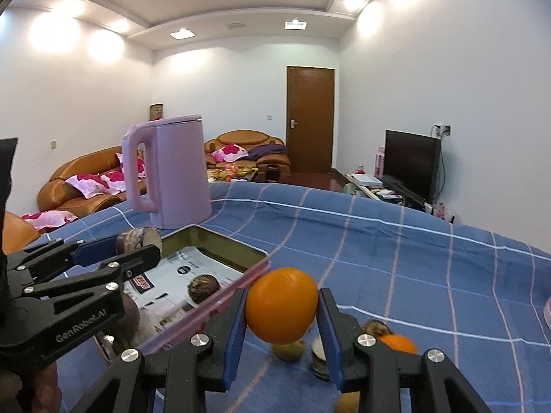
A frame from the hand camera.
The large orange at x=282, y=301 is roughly 3.3 cm across.
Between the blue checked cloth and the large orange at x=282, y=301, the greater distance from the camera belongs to the blue checked cloth.
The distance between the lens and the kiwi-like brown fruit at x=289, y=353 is 18.1 cm.
